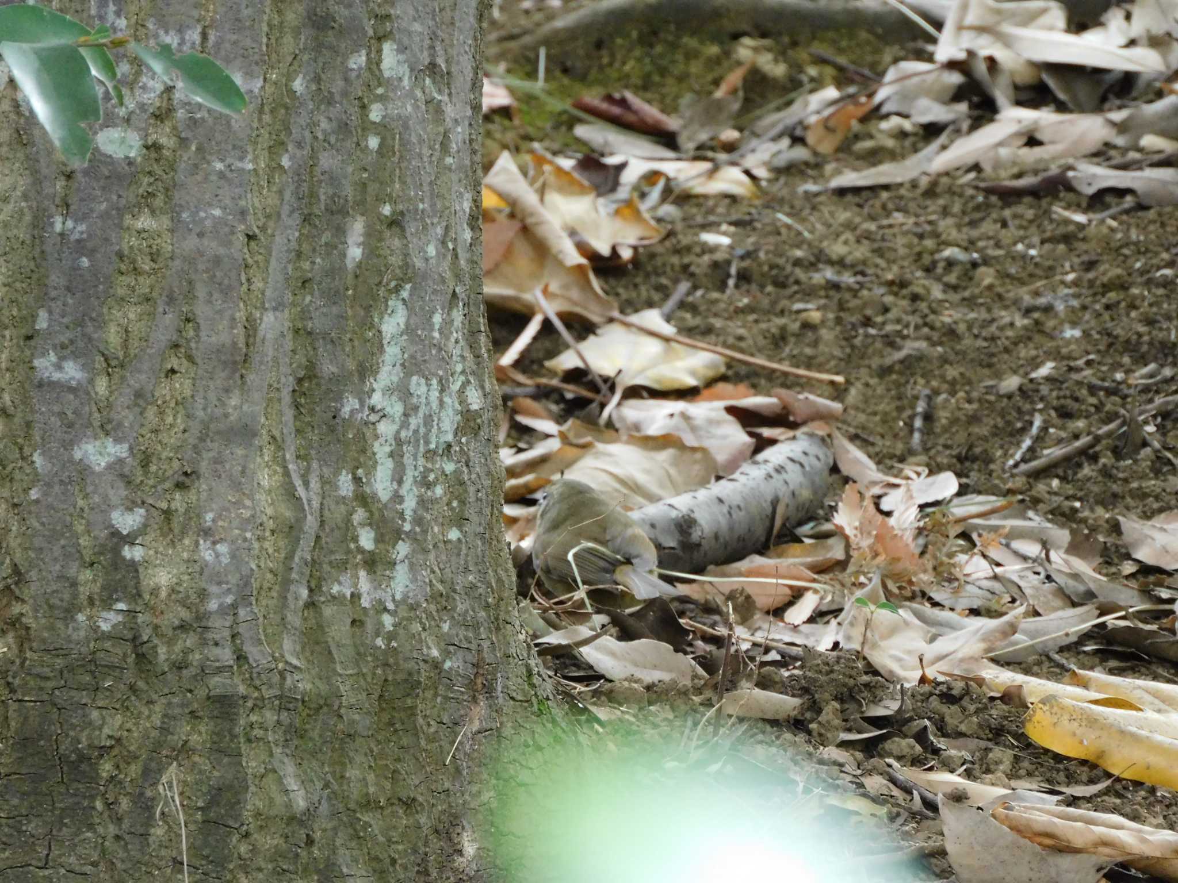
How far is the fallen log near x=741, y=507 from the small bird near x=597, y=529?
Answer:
Best guess: 0.160 metres.
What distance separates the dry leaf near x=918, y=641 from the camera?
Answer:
I'd say 1.111 metres.
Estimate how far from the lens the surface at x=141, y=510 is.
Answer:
0.802 metres.
